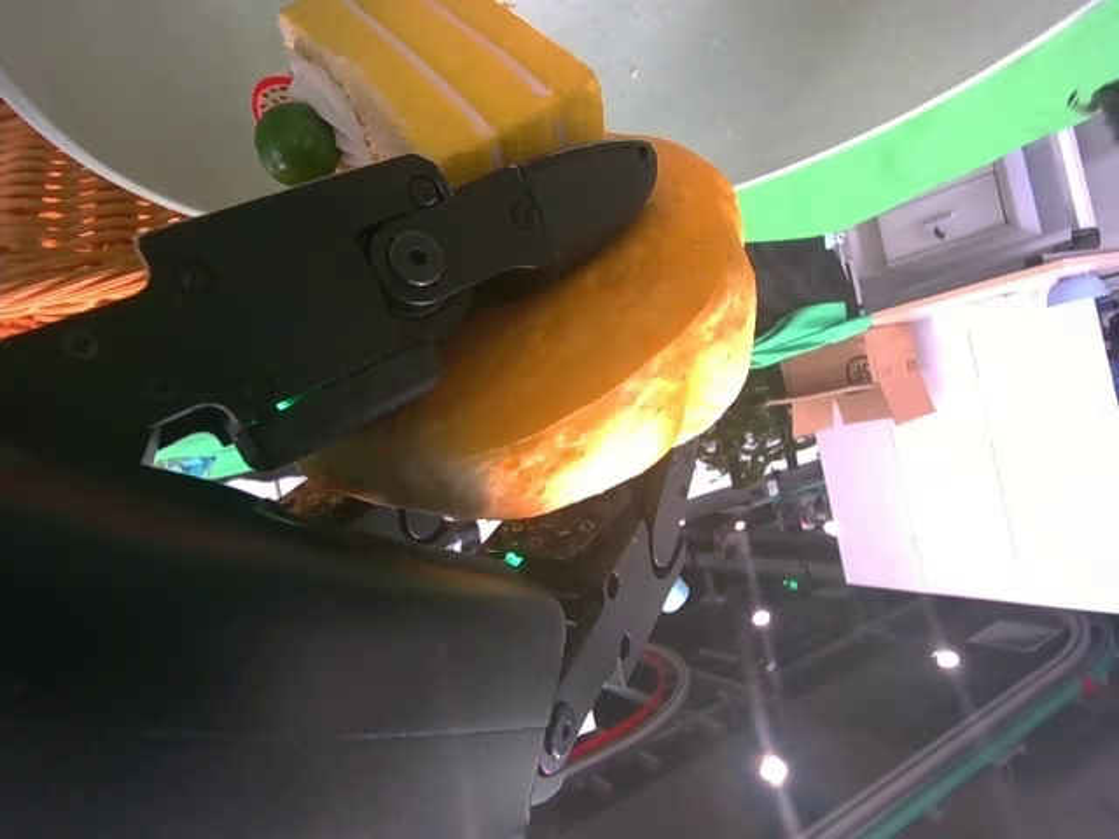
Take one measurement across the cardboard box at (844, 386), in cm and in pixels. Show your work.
Real size ~ 51.8 cm
Opposite edges: (774, 405), (918, 367)
Size in the image = sqrt((918 - 774)**2 + (405 - 367)**2) = 149 px
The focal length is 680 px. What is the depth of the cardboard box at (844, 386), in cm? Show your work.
Distance from the camera = focal length * real size / size in the image = 680 * 51.8 / 149 = 236.4 cm
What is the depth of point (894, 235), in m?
2.170
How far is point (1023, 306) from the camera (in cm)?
217.3
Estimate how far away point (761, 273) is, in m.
1.162
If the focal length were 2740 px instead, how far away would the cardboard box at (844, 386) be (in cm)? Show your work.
Distance from the camera = focal length * real size / size in the image = 2740 * 51.8 / 149 = 952.6 cm
